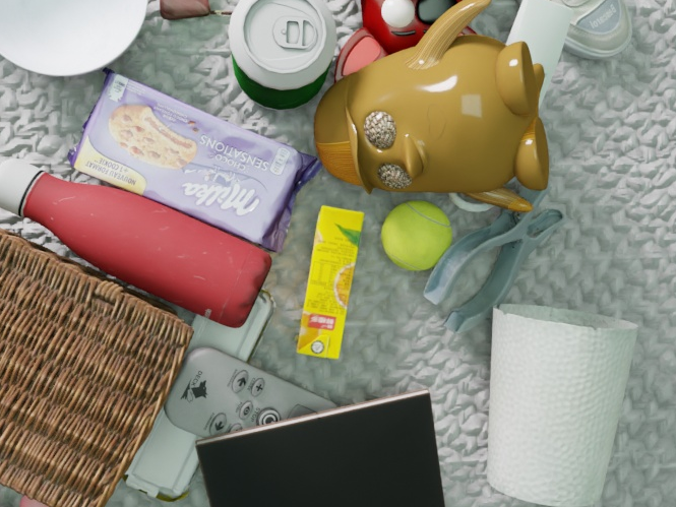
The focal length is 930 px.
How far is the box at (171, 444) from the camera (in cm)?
84.5
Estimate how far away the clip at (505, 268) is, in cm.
85.9
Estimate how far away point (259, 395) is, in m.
0.82
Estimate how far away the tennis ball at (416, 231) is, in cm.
86.3
